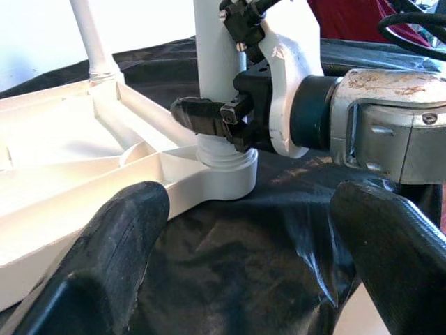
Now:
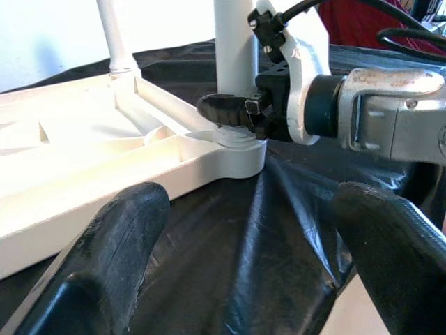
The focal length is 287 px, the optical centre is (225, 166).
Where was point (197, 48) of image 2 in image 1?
[177, 46]
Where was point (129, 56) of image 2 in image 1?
[109, 59]
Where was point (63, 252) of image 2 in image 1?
on the gripper
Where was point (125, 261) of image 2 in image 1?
on the gripper
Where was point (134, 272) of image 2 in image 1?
on the gripper
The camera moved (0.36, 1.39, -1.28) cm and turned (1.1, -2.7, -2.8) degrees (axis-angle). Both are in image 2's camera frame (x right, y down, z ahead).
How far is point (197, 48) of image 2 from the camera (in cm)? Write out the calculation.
Match in image 1: (177, 46)
Lens distortion: small
Without the rotation = (177, 46) rotated by (-1.1, 2.7, 2.8) degrees = (197, 51)
Disparity in y = 51 - 48 = 3 px, too small to triangulate
Estimated depth ~ 72.0 cm
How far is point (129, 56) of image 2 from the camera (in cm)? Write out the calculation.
Match in image 1: (109, 59)
Lens distortion: small
Without the rotation = (109, 59) rotated by (-1.1, 2.7, 2.8) degrees = (130, 62)
Disparity in y = 62 - 56 = 6 px, too small to triangulate
Estimated depth ~ 44.7 cm
